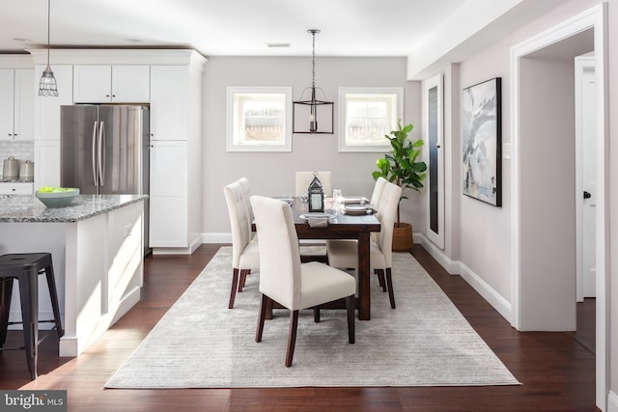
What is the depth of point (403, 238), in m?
5.902
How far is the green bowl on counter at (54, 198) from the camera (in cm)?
316.8
